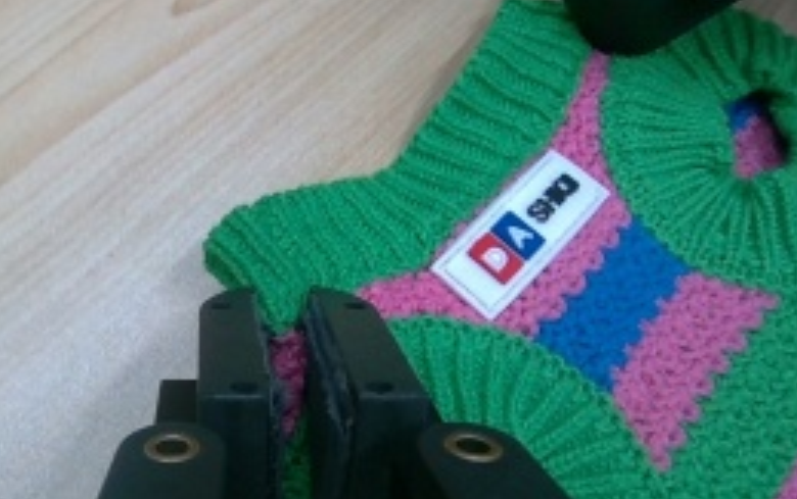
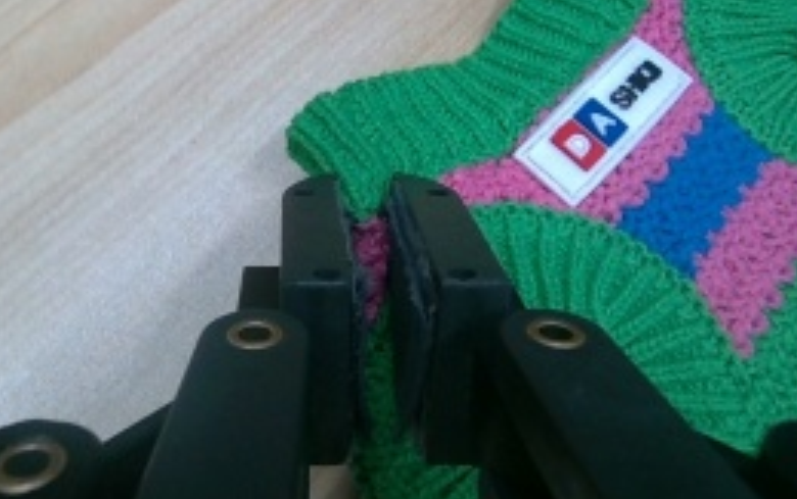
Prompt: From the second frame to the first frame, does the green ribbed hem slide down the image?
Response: Yes

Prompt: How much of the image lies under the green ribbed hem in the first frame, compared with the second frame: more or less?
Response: Less

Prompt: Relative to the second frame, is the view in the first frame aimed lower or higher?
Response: Higher

